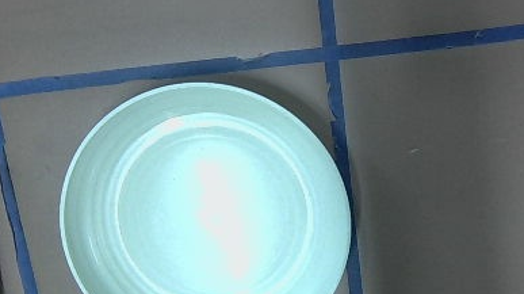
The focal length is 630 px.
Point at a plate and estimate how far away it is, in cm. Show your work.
Position in the image: (205, 199)
Endpoints: (63, 184), (347, 255)
Size in pixels = sqrt((347 - 63)^2 + (255 - 184)^2) = 293 px
Actual size: about 19.8 cm
Depth = focal length * actual size / size in pixels = 630 * 19.8 / 293 = 42.6 cm
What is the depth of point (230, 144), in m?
0.436
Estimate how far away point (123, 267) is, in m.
0.452
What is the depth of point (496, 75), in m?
0.432
